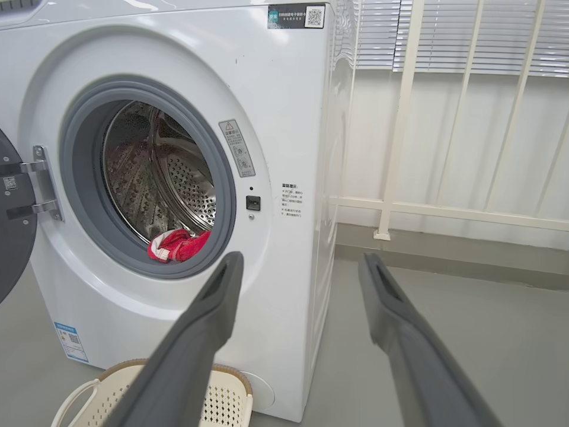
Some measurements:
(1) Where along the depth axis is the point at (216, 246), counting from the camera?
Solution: 480 mm.
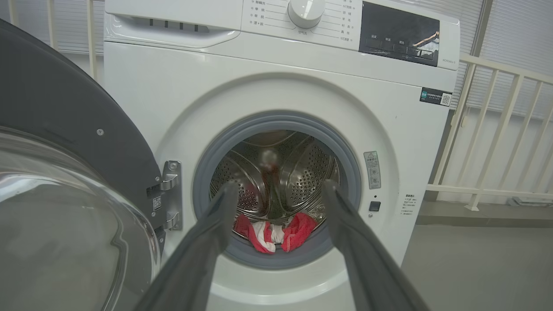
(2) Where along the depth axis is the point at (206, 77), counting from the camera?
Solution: 344 mm.
